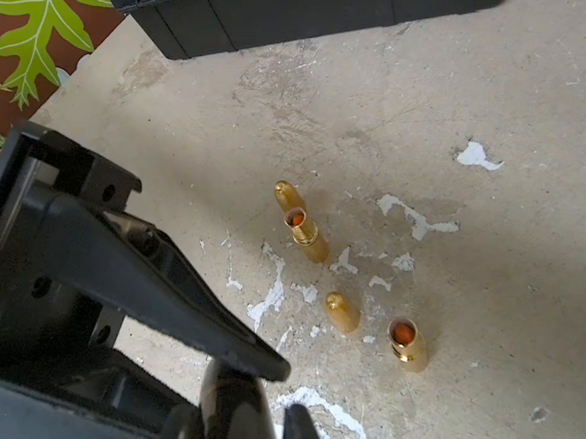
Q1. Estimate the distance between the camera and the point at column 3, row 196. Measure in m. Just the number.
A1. 0.127

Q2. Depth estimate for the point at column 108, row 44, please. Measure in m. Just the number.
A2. 0.623

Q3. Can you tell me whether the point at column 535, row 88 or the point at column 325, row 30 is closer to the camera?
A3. point at column 535, row 88

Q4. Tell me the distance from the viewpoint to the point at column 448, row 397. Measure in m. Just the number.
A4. 0.296

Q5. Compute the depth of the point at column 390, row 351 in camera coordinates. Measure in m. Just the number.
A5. 0.318

